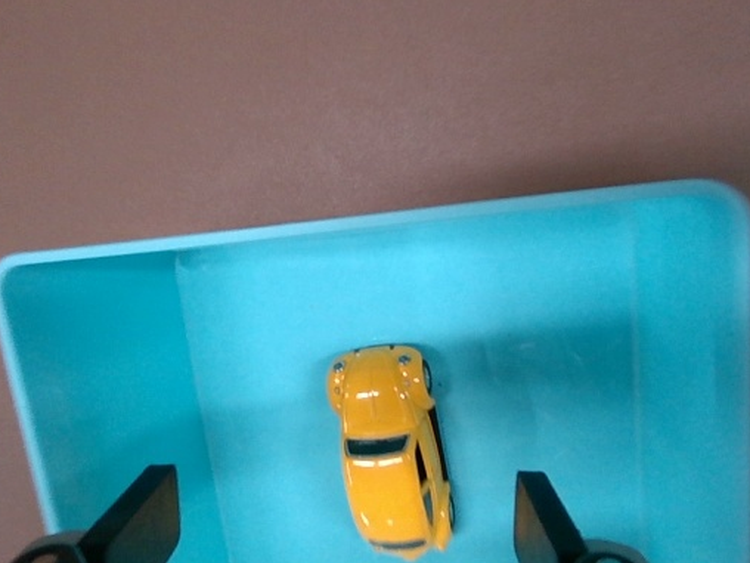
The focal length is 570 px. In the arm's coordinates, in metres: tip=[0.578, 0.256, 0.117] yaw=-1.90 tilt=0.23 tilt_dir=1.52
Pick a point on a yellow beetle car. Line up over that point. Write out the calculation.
Yellow beetle car: pixel (390, 447)
Going straight down, the gripper lands at: (409, 391)
Offset right in the image ≈ -0.006 m
Offset up in the image ≈ -0.022 m
Image right, in the arm's axes = (cos(yaw), sin(yaw)) = (cos(-1.90), sin(-1.90)) = (-0.323, -0.946)
Image up, in the arm's axes = (-sin(yaw), cos(yaw)) = (0.946, -0.323)
Move = offset right · image right + offset up · image up = -0.006 · (-0.323, -0.946) + (-0.022) · (0.946, -0.323) = (-0.019, 0.013) m
Target = tip + move = (0.578, 0.256) + (-0.019, 0.013) = (0.559, 0.269) m
Length of the move = √((-0.019)² + 0.013²) = 0.023 m
Lined up before moving (within 0.02 m)? 0.023 ≥ 0.02, so no
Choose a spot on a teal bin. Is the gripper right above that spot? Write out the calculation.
Teal bin: pixel (98, 370)
Going straight down, the gripper lands at: (409, 391)
Offset right in the image ≈ -0.123 m
Offset up in the image ≈ 0.018 m
Image right, in the arm's axes = (cos(yaw), sin(yaw)) = (cos(-1.90), sin(-1.90)) = (-0.323, -0.946)
Image up, in the arm's axes = (-sin(yaw), cos(yaw)) = (0.946, -0.323)
Move = offset right · image right + offset up · image up = -0.123 · (-0.323, -0.946) + 0.018 · (0.946, -0.323) = (0.057, 0.111) m
Target = tip + move = (0.578, 0.256) + (0.057, 0.111) = (0.635, 0.367) m
Length of the move = √(0.057² + 0.111²) = 0.125 m
Lined up (within 0.02 m)? 0.125 ≥ 0.02, so no
